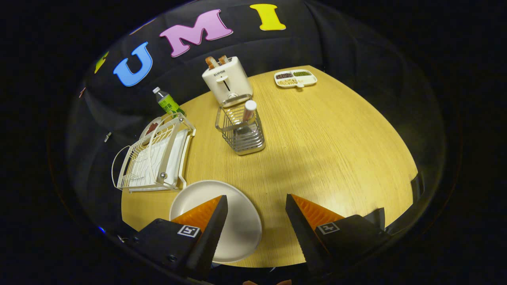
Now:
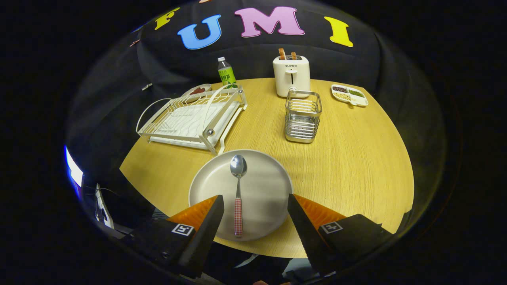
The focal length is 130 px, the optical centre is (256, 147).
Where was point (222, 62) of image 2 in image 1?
[158, 93]
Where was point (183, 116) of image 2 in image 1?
[145, 160]
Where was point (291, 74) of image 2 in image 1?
[224, 81]
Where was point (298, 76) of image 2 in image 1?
[231, 81]
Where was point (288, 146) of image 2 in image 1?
[241, 161]
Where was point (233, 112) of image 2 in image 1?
[183, 142]
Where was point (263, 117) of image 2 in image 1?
[211, 137]
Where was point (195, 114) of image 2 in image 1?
[155, 153]
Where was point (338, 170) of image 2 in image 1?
[304, 169]
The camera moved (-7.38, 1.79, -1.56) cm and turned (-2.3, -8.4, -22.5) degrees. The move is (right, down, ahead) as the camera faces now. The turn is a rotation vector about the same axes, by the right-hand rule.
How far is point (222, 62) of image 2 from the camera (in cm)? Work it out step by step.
Same point in image 1: (158, 93)
Lens distortion: too large to triangulate
Depth ~ 40.8 cm
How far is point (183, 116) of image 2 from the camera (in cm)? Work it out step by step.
Same point in image 1: (145, 160)
Lens distortion: too large to triangulate
Depth ~ 47.8 cm
